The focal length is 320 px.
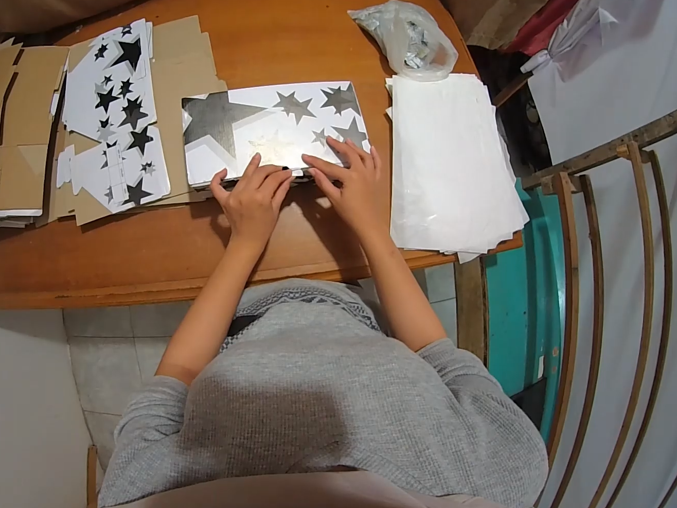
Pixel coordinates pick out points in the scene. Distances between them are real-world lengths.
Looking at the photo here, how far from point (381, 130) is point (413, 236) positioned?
0.21 m

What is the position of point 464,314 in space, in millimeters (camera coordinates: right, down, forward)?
(512, 244, 1195)

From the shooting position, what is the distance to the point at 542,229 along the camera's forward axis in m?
0.85

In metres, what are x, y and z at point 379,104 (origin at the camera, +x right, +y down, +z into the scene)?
(0.091, -0.296, 0.584)

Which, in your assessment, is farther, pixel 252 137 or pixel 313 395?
pixel 252 137

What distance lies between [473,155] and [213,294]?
22.45 inches

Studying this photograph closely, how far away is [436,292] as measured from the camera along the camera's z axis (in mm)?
1374

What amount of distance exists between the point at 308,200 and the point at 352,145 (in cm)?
14.0

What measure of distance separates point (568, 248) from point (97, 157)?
3.364 feet

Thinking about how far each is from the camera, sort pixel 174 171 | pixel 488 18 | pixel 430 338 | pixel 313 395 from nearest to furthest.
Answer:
pixel 313 395 → pixel 430 338 → pixel 174 171 → pixel 488 18

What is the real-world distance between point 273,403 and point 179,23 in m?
0.75

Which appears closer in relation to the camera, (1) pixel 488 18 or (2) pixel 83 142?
(2) pixel 83 142

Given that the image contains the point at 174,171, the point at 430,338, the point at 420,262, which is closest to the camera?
the point at 430,338

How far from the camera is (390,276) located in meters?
0.42

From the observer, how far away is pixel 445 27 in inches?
25.40

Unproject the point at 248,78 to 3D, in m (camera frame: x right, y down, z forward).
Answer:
(-0.167, -0.344, 0.533)

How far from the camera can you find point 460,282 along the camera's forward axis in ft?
3.87

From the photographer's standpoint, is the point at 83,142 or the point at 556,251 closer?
the point at 83,142

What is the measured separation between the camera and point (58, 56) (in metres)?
0.39

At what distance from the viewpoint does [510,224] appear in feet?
2.02

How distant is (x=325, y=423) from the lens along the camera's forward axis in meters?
0.21

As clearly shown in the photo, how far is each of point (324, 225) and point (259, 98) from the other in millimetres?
246

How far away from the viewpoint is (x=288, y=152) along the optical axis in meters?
0.45
